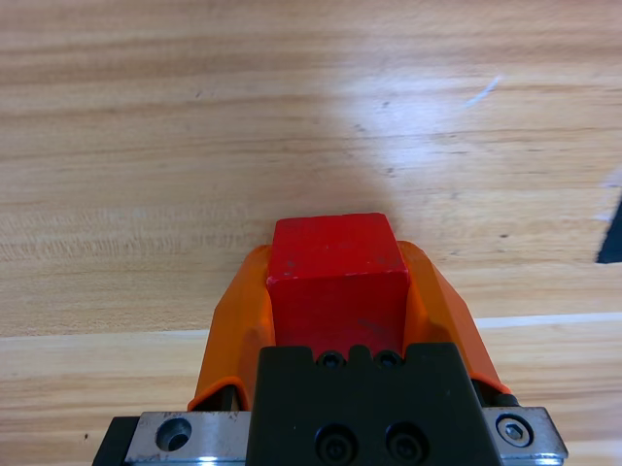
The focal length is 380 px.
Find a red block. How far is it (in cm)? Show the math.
Location: (337, 272)
Edges: (268, 291), (408, 281)
Apparent size = √((408 − 268)² + (291 − 281)²) = 140 px
True size ≈ 4.1 cm
Depth = focal length × true size ÷ apparent size = 380 × 4.1 ÷ 140 = 11.1 cm
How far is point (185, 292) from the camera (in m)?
0.160
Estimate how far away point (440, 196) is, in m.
0.142
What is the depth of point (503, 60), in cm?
12.1
